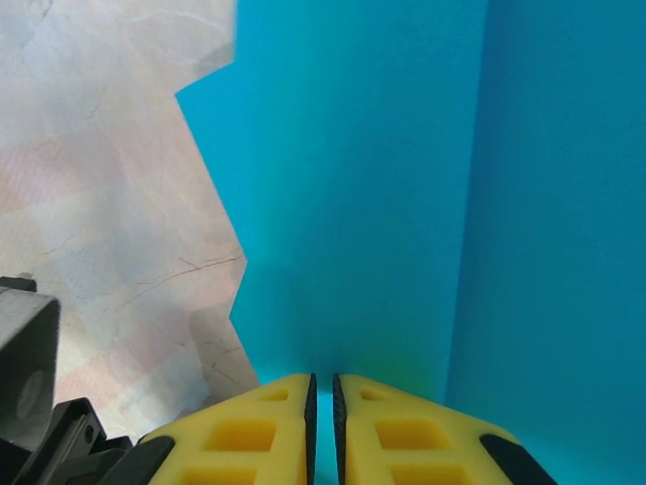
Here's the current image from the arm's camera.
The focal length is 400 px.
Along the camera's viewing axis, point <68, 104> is 0.12 m out.
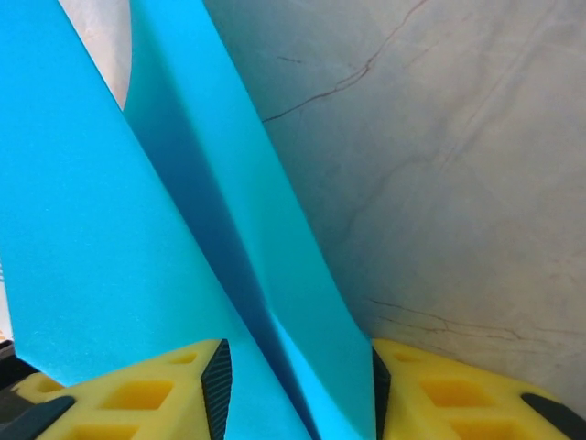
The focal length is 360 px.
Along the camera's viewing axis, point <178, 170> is 0.10 m out.
